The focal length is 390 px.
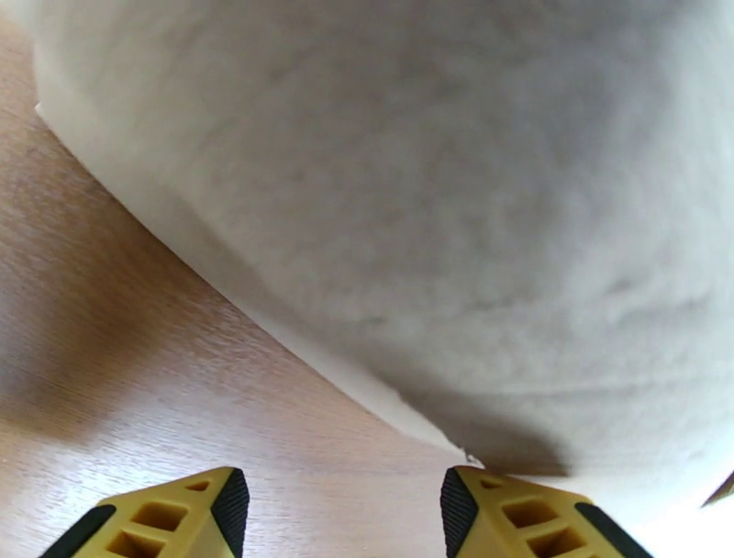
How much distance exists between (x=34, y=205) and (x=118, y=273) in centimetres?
4.2

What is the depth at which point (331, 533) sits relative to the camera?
0.563 ft

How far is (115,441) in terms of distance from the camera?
0.112m

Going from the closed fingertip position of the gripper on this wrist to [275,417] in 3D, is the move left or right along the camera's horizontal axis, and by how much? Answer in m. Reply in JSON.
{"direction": "left", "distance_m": 0.033}

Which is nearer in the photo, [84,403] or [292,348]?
[84,403]

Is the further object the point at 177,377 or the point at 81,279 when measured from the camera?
the point at 177,377

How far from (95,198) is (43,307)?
0.042 m

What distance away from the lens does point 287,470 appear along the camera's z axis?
0.514ft

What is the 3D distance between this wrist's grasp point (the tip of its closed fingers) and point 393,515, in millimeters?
140

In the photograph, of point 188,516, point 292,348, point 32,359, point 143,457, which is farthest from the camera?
point 292,348

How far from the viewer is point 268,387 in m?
0.152

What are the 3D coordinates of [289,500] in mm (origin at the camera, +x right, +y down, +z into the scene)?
(-27, 97, 157)

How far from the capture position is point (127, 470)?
0.373 ft

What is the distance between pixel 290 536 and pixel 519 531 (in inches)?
5.37

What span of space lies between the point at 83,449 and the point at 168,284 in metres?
0.071

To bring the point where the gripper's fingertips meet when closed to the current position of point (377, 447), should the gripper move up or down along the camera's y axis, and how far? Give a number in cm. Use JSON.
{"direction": "down", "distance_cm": 3.4}

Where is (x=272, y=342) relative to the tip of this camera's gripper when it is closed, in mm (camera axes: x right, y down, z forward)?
(-33, -27, 63)

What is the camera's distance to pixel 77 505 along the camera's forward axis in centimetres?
9.8

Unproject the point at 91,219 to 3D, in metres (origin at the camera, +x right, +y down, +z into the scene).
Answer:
(-0.088, -0.024, 0.109)

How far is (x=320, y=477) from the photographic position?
0.167 m

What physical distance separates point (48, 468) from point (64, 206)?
9.4 cm

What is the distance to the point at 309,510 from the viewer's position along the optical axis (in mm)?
163

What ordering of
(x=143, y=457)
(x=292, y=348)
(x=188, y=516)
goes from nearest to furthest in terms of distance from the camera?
1. (x=188, y=516)
2. (x=143, y=457)
3. (x=292, y=348)

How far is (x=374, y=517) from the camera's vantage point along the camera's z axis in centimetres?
18.9

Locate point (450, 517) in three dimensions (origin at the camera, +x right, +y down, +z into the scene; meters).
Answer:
(0.026, 0.057, 0.081)

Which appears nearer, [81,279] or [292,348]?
[81,279]

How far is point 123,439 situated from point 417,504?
177 millimetres
